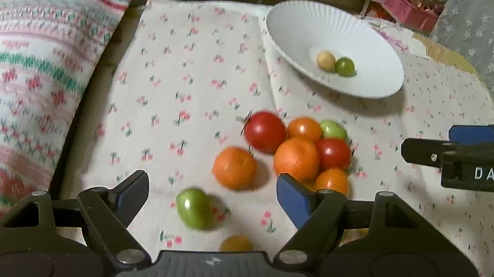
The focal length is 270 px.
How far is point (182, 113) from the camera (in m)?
0.284
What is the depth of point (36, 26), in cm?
25.7
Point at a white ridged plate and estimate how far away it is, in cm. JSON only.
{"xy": [303, 29], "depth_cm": 38.5}
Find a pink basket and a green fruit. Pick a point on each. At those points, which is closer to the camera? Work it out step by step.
Pink basket: at (409, 15), depth ≈ 93.6 cm
Green fruit: at (193, 205), depth ≈ 19.7 cm
Comparison: 19.7 < 93.6
Closer to the camera: green fruit
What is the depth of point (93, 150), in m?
0.243
